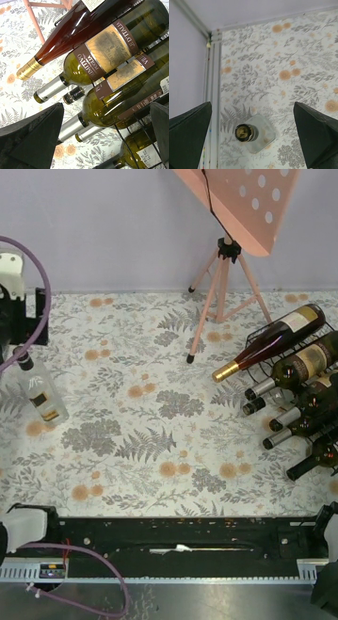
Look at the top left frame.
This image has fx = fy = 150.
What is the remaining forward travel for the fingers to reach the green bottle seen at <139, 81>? In the pointing direction, the distance still to close between the jaws and the green bottle seen at <139, 81> is 70 mm.
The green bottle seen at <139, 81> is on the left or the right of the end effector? In the photo, the green bottle seen at <139, 81> is found to the right of the gripper.
